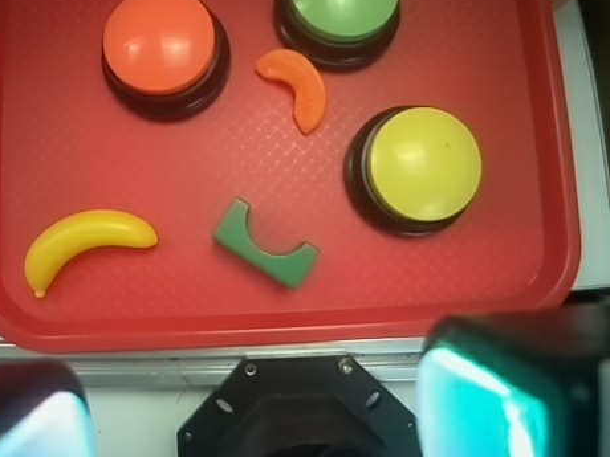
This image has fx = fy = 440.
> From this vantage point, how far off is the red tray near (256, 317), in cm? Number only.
28.3
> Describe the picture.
A red tray holds three round push buttons, a toy banana, a curved orange piece and a green block with a curved notch, with dark gripper parts at the bottom edge.
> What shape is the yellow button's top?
The top of the yellow button is round.
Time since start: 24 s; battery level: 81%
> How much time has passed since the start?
24 s have passed since the start.
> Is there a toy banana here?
Yes, there is a yellow toy banana.
